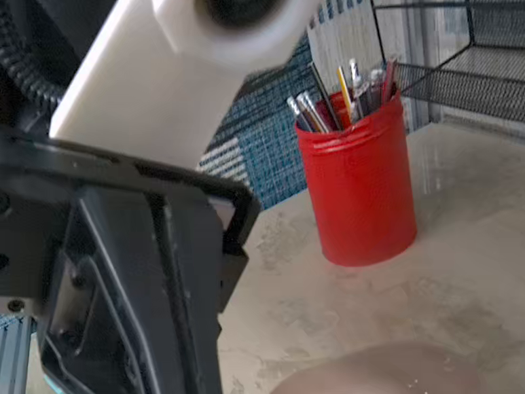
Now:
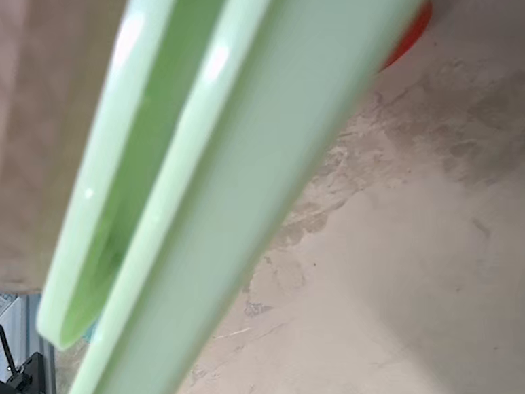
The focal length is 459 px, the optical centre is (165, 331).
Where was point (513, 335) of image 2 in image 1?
out of view
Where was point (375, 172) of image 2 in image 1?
[359, 343]
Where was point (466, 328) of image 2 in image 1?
out of view
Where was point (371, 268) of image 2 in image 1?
out of view
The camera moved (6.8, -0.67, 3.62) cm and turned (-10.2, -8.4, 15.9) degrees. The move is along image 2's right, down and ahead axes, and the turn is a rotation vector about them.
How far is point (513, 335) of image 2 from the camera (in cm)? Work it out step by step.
In image 1: out of view, so can't triangulate
Depth by eye ≈ 24.5 cm
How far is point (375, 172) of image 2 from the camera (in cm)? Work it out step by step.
In image 1: (359, 343)
Lens distortion: small, but non-square pixels can throw off triangulation
Depth by eye ≈ 36.9 cm
